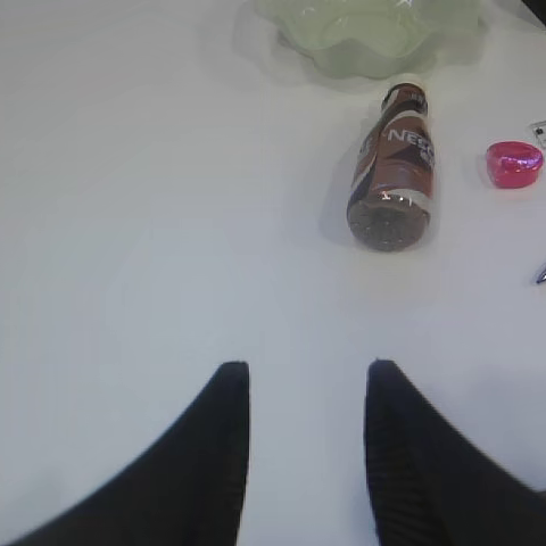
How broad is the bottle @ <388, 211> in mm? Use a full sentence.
The estimated width of the bottle @ <388, 211> is 52 millimetres.

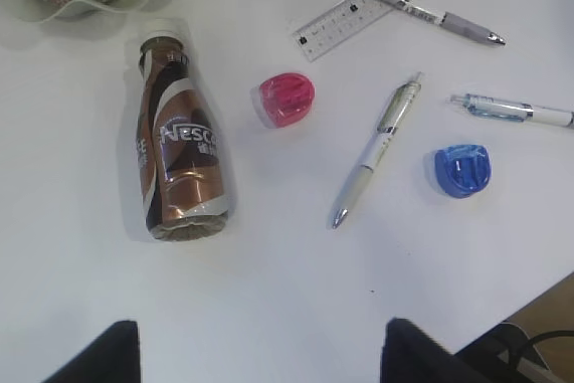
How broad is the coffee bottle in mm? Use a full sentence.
The estimated width of the coffee bottle is 53 millimetres.

